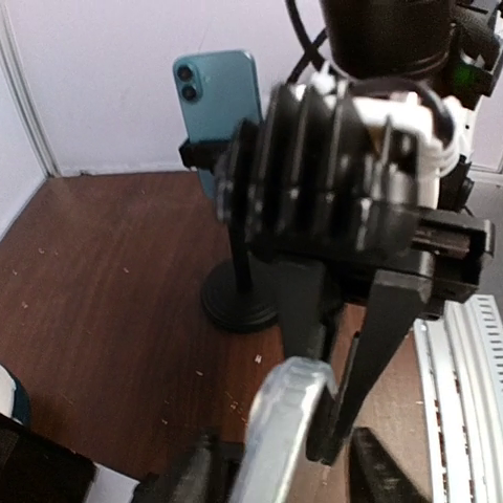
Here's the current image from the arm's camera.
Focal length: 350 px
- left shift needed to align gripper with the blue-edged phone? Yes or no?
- yes
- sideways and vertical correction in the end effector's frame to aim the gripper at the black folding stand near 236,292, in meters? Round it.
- 0.06 meters to the left; 0.12 meters down
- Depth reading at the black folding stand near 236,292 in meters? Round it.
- 0.43 meters
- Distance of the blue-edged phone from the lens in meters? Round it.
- 0.26 meters
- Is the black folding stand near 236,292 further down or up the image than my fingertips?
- up
